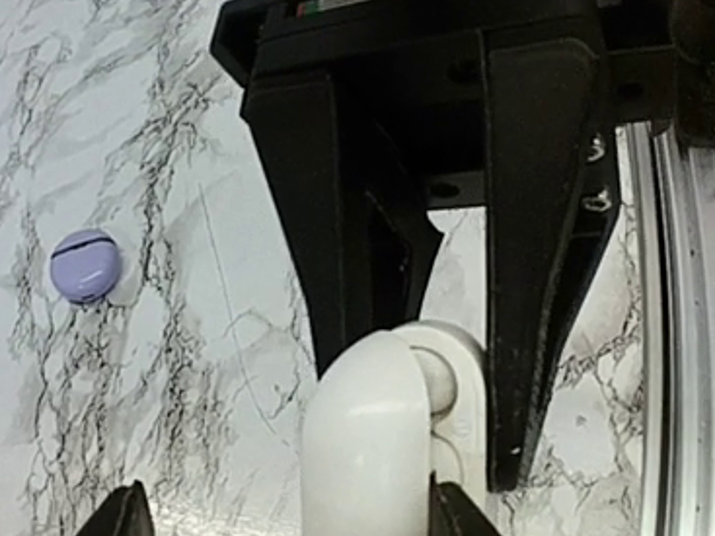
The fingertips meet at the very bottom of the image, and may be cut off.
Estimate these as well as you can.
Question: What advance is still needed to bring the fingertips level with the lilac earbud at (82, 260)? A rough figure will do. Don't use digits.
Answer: Eleven inches.

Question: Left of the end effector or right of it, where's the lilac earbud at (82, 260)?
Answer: Left.

